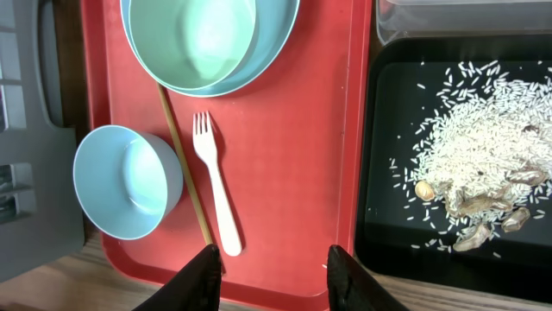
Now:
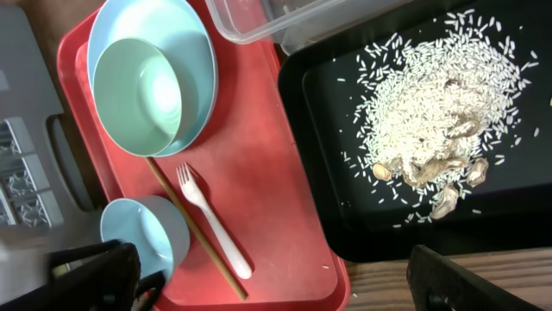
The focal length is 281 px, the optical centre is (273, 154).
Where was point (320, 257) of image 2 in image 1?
[323, 255]
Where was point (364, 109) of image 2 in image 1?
[432, 123]
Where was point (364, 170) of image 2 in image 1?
[406, 183]
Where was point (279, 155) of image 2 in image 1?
[322, 139]
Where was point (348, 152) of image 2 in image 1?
[397, 160]
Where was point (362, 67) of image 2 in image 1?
[448, 82]
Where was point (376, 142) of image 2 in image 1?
[430, 161]
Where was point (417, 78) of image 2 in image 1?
[498, 112]
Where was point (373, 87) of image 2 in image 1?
[451, 106]
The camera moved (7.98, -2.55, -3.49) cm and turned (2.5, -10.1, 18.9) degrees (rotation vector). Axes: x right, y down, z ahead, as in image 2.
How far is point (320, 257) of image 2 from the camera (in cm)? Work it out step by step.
Match in image 1: (323, 255)
Lens distortion: small
Without the rotation = (323, 255) rotated by (-2.5, 10.1, -18.9) degrees = (412, 243)
Parallax in x = 412 - 320 = 92 px
Pixels from centre = 412 - 273 = 139 px
Depth = (focal length * move right - pixels from centre * move ahead) / parallax = (281 * 7.98 - 139 * (-3.49)) / 92 = (2242.38 - (-485.11)) / 92 = 2727.49 / 92 = 29.6 cm
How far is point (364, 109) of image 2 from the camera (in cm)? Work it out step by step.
Match in image 1: (432, 123)
Lens distortion: small
Without the rotation = (432, 123) rotated by (-2.5, 10.1, -18.9) degrees = (483, 68)
Parallax in x = 483 - 364 = 119 px
Pixels from centre = 483 - 273 = 210 px
Depth = (focal length * move right - pixels from centre * move ahead) / parallax = (281 * 7.98 - 210 * (-3.49)) / 119 = (2242.38 - (-732.9)) / 119 = 2975.28 / 119 = 25.0 cm
